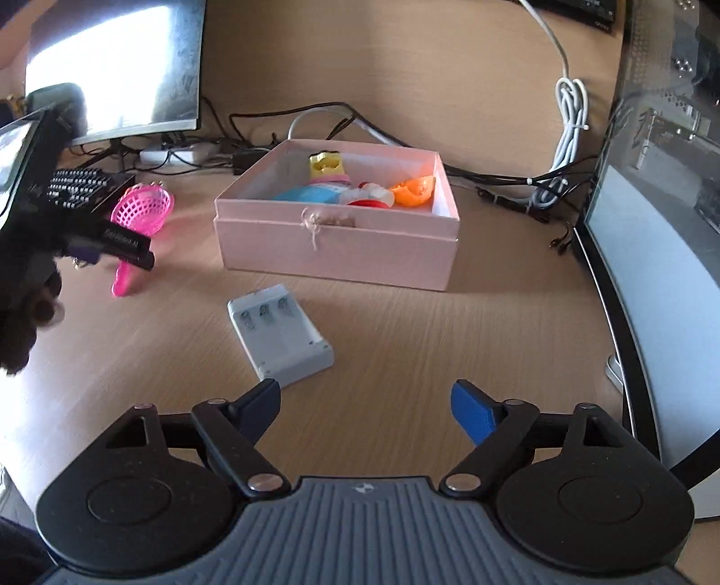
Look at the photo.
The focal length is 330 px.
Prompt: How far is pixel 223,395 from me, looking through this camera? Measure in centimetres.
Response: 19.0 centimetres.

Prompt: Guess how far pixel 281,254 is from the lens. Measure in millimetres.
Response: 267 millimetres.

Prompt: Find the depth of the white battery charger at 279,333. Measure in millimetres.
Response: 214 millimetres.

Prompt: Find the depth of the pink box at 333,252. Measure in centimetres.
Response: 26.1 centimetres.

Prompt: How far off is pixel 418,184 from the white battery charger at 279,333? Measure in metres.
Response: 0.275 metres.

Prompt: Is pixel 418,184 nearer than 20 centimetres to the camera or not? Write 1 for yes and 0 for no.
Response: 0

